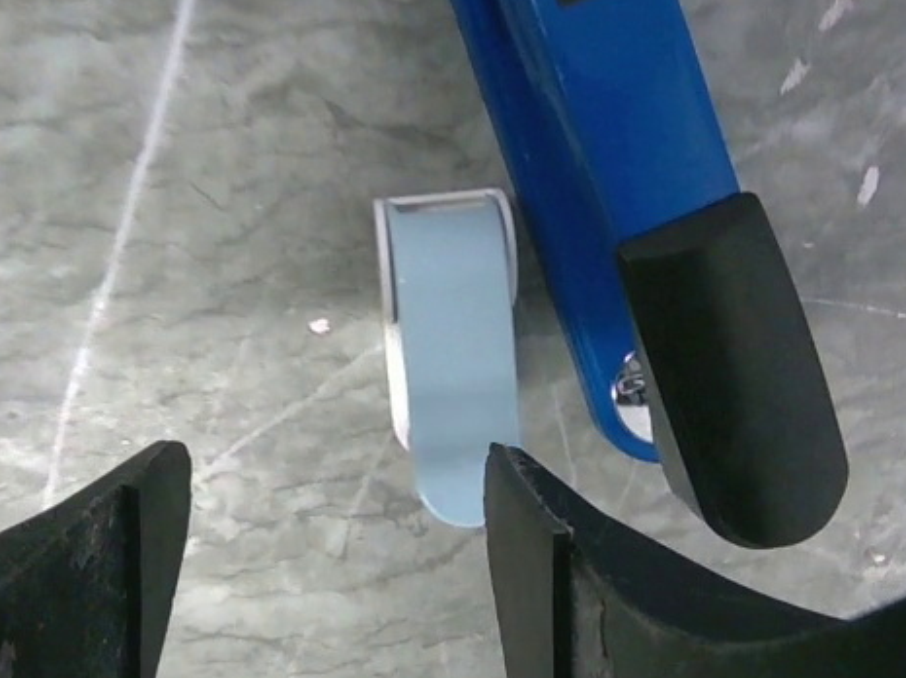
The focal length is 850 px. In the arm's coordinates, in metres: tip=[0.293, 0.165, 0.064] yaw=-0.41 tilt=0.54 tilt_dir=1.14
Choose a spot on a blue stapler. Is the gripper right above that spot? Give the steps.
Blue stapler: pixel (677, 301)
Going straight down, the gripper lands at: (343, 362)
Error right in the image ≈ 0.058 m
Error up in the image ≈ 0.030 m
Image right, in the arm's axes = (cos(yaw), sin(yaw)) = (cos(-0.41), sin(-0.41)) = (0.917, -0.399)
Image up, in the arm's axes = (-sin(yaw), cos(yaw)) = (0.399, 0.917)
Move = error right × image right + error up × image up = 0.058 × (0.917, -0.399) + 0.030 × (0.399, 0.917) = (0.065, 0.004) m
Target = tip + move = (0.293, 0.165) + (0.065, 0.004) = (0.358, 0.169) m
Length of the move = √(0.065² + 0.004²) = 0.065 m
Lined up (within 0.02 m)? 0.065 ≥ 0.02, so no
